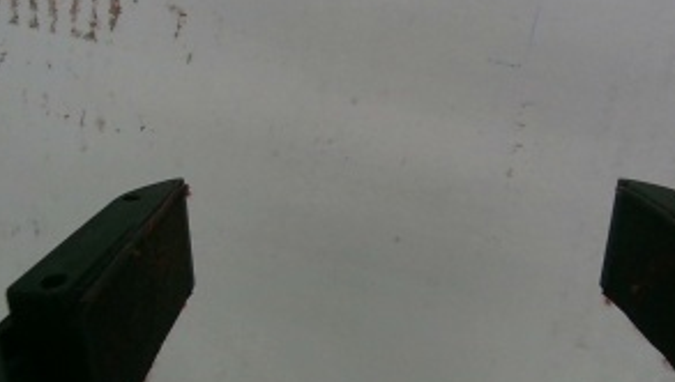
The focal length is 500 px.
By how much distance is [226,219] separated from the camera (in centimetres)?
25.4

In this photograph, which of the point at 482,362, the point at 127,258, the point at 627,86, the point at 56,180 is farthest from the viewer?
the point at 56,180

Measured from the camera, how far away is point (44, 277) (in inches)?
2.57

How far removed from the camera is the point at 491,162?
0.742 feet

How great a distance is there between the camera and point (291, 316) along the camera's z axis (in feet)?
0.840

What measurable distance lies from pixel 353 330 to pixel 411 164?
0.288ft

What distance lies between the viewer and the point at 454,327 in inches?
9.51

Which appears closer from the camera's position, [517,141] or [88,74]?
[517,141]

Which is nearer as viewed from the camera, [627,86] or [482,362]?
[627,86]

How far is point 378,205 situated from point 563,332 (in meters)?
0.104

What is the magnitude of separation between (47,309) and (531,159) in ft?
0.670

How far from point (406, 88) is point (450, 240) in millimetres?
74

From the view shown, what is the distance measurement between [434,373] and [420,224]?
0.075 metres

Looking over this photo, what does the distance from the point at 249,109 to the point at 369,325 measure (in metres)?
0.121

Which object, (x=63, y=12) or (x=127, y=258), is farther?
(x=63, y=12)

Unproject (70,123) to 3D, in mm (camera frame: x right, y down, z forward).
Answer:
(-139, -36, 262)

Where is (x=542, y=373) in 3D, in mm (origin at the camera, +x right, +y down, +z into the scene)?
(97, 87, 237)

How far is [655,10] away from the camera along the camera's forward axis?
8.02 inches

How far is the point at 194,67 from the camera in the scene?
245 millimetres

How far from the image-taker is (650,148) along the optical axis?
213mm

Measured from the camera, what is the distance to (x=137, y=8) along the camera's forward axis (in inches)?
9.69

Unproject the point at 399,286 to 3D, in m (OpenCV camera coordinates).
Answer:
(0.030, 0.046, 0.243)

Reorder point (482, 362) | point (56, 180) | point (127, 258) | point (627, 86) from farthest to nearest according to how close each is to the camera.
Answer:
1. point (56, 180)
2. point (482, 362)
3. point (627, 86)
4. point (127, 258)
